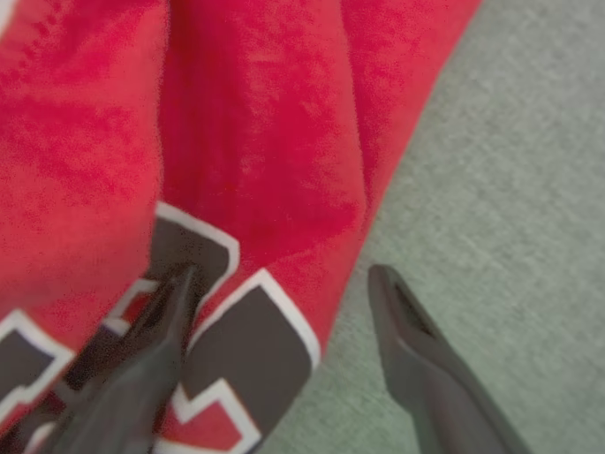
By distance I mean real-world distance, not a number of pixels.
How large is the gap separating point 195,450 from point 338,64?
0.274 feet

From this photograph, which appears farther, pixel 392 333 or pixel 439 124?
pixel 439 124

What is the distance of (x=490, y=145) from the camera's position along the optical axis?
11.6 cm

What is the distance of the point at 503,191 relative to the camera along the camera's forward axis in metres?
0.117

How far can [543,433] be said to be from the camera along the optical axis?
12.0 cm

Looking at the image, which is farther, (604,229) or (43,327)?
(604,229)

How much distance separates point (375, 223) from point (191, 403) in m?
0.060

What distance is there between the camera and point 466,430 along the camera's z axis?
0.066 m

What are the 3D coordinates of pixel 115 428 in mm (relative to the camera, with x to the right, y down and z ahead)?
(-30, 32, 65)

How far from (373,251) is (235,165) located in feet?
0.134

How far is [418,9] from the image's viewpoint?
4.09 inches

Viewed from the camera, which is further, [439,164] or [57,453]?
[439,164]

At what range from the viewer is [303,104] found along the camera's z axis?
0.297 feet

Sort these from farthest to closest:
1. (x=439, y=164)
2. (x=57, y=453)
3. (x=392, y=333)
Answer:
(x=439, y=164) → (x=392, y=333) → (x=57, y=453)

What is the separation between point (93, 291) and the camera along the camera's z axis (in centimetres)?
6.5

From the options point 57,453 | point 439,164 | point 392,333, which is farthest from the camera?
point 439,164

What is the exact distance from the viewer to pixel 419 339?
0.081 m

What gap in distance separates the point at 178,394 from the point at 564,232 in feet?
0.354

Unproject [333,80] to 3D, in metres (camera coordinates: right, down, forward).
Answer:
(0.006, -0.030, 0.092)

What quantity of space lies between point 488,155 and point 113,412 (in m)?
0.105

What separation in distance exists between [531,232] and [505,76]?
42mm

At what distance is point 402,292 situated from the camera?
9.4 centimetres

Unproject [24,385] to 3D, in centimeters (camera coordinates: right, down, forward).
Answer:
(-4.4, 2.5, 6.3)
